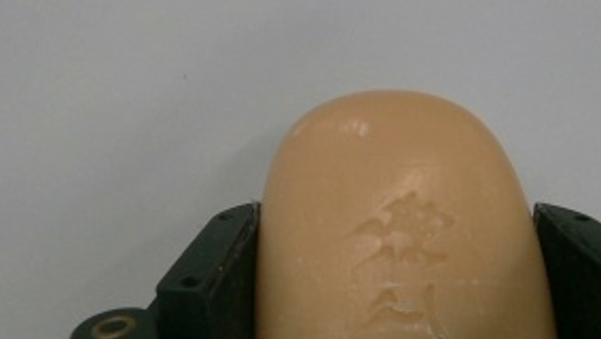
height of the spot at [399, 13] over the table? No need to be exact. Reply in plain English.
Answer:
It's 0 cm up.
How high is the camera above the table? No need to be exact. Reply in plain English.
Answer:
The camera is at 12 cm.
